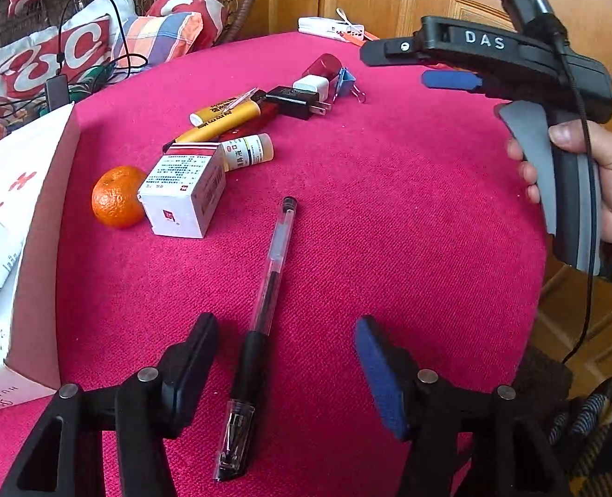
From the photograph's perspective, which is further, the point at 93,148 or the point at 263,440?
the point at 93,148

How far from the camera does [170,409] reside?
0.06m

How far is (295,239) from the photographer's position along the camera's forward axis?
15.3 centimetres

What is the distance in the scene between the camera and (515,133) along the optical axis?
0.14 m

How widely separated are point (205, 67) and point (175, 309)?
0.39 metres

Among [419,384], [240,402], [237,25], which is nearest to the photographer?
[419,384]

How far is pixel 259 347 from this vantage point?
0.359 ft

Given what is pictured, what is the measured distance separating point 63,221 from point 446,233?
0.26 m

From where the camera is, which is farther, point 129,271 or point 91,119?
point 91,119

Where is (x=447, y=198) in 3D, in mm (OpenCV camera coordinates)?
(102, -36, 185)

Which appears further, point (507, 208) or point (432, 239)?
point (507, 208)

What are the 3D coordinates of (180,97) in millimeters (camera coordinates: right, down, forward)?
(-141, -177, 274)

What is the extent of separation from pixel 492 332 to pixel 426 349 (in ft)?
0.14

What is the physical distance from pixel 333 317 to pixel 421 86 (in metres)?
0.37

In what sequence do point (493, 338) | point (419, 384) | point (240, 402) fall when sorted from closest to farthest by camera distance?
point (419, 384)
point (240, 402)
point (493, 338)

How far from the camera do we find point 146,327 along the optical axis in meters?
0.11

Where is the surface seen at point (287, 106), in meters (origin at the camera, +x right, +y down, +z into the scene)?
(-0.015, -0.126, 0.232)

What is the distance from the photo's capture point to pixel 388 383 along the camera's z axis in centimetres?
7.8

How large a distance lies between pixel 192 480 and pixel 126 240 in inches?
5.23

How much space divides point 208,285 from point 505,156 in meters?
0.31

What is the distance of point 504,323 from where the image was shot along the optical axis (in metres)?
0.13

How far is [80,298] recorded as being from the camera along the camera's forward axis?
11.7 centimetres

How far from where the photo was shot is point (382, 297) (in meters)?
0.14
